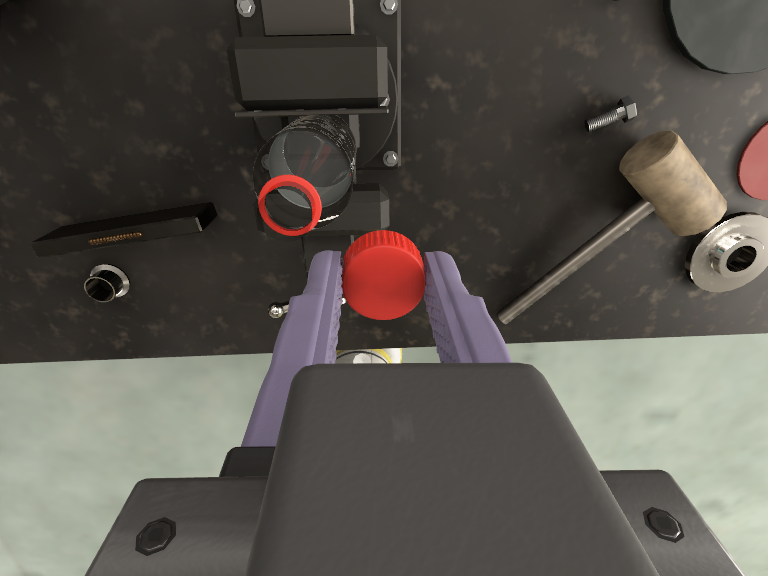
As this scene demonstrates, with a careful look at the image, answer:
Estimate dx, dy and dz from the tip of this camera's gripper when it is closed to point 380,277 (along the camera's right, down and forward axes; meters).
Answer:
(-0.001, 0.004, -0.013)

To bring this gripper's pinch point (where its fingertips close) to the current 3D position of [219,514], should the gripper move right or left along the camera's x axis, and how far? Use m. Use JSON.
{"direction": "left", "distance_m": 0.022}

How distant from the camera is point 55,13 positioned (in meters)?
0.42

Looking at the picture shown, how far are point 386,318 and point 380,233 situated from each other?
1.33 inches

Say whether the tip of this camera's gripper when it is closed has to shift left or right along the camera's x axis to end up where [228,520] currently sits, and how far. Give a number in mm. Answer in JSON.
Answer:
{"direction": "left", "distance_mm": 20}

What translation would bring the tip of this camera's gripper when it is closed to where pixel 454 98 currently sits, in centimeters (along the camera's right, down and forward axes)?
(8.2, -21.2, 30.7)

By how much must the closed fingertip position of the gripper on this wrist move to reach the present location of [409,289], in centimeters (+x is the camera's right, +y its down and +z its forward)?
(1.0, 0.8, -1.0)

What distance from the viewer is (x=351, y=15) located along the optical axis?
1.030ft

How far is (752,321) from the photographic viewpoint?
25.39 inches

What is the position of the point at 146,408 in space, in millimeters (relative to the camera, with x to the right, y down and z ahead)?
(-847, 430, 1461)

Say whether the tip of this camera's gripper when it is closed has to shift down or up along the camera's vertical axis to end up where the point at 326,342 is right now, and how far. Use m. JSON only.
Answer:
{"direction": "down", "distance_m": 0.022}

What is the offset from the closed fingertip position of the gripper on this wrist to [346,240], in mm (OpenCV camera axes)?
(-36, -39, 231)

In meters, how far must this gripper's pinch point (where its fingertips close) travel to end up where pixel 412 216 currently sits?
0.38

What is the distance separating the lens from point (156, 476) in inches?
64.15

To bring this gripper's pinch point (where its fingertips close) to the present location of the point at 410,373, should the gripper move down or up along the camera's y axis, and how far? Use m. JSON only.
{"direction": "down", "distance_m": 0.018}

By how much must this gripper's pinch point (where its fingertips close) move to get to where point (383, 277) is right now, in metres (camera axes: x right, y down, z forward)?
(0.000, 0.004, -0.013)

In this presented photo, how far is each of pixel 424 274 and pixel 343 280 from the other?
3.1 cm

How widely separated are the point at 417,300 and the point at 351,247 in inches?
1.32

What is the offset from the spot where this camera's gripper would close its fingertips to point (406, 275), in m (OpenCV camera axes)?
(0.009, 0.003, -0.013)

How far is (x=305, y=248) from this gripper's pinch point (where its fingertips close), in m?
0.25
